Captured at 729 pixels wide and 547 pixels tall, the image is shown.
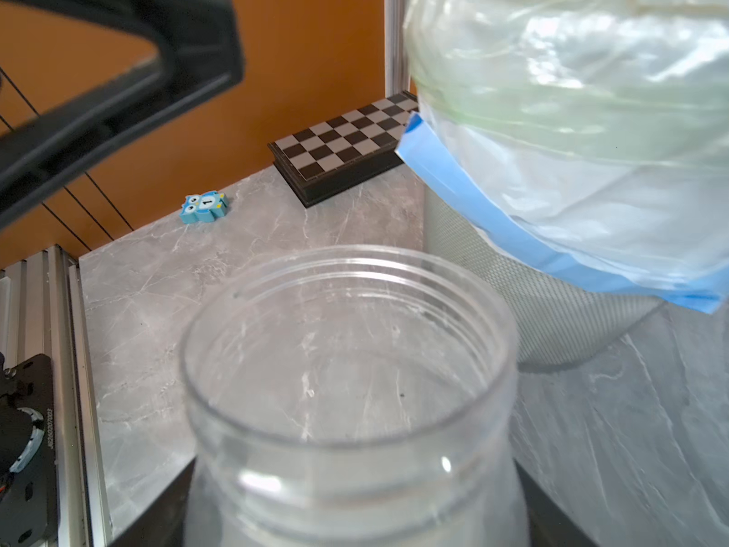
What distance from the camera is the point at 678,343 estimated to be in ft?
1.092

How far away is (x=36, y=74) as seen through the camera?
36.9cm

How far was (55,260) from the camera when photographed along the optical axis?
1.516ft

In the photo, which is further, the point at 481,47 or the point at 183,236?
the point at 183,236

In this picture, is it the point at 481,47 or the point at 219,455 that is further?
the point at 481,47

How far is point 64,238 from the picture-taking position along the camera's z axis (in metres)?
0.481

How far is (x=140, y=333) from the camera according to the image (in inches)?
14.91

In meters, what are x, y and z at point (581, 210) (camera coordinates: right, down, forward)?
(0.111, -0.030, 0.161)

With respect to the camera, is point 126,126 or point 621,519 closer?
point 126,126

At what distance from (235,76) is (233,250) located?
1.401 feet

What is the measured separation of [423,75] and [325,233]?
0.307 metres

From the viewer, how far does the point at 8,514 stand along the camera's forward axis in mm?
265

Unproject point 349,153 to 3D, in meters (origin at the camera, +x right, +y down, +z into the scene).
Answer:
(-0.026, -0.192, 0.520)

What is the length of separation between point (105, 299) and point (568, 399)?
57.3 cm

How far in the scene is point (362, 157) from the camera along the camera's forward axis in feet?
1.676

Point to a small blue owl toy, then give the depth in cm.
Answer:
[205,207], 49.0 cm

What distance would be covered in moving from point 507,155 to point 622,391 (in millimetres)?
283

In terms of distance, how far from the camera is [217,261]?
17.46 inches
